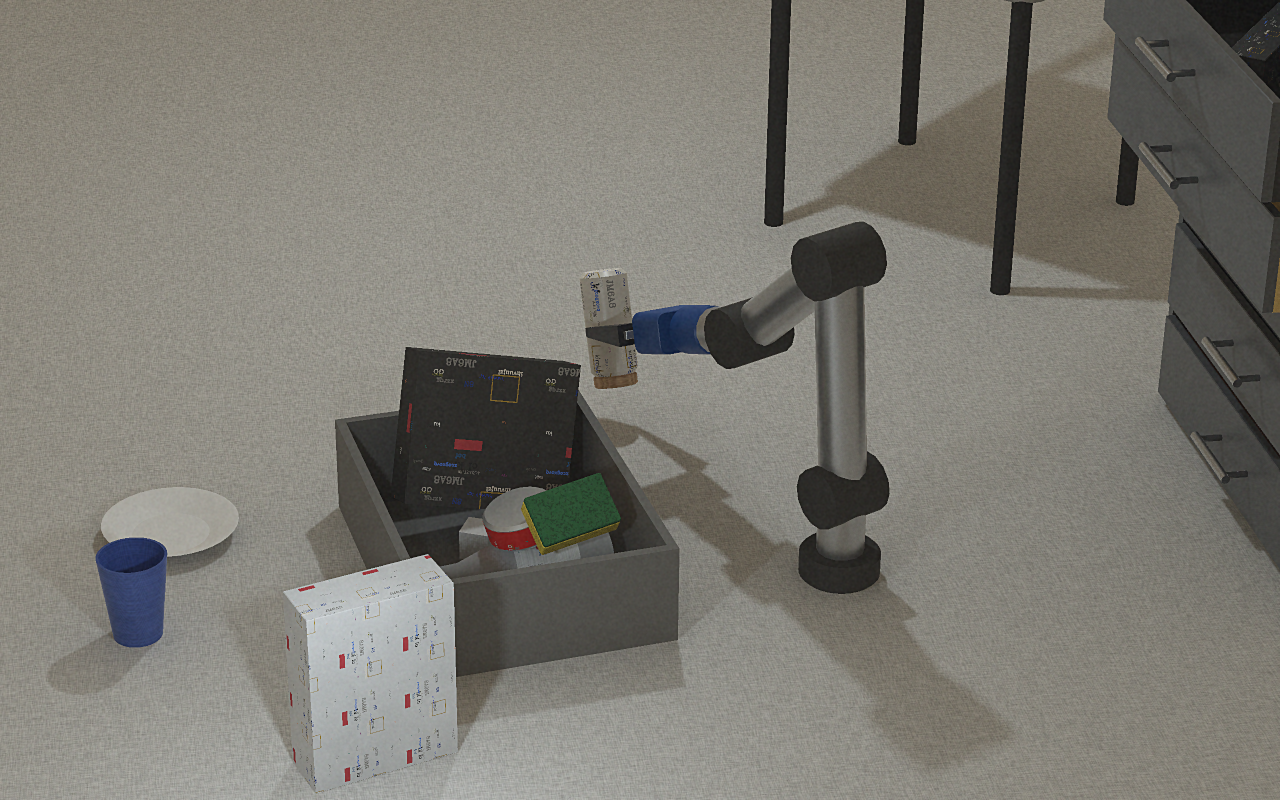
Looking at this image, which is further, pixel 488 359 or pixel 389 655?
pixel 488 359

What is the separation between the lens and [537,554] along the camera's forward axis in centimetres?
324.7

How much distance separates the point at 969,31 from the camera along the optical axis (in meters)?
4.891

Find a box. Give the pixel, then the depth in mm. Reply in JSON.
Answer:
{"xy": [371, 672], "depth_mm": 2902}

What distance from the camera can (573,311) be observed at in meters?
3.925

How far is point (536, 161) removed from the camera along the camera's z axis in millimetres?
4380

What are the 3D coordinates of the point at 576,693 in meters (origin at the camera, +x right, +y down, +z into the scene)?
(-0.069, 0.320, 3.102)

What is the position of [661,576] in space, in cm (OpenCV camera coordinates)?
(2.4, 19.5, 315.1)

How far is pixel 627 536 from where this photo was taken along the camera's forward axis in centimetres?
330.1

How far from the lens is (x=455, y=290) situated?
3980mm

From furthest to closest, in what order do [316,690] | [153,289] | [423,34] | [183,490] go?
[423,34]
[153,289]
[183,490]
[316,690]

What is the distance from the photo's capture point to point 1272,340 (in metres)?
3.299

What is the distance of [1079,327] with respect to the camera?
3.897 meters

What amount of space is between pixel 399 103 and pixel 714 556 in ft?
4.820

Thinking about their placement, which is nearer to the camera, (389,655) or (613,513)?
(389,655)

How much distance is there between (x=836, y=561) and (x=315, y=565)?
60.8 cm

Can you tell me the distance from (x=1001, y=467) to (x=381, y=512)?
2.691 feet

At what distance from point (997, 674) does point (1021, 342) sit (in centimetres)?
81.7
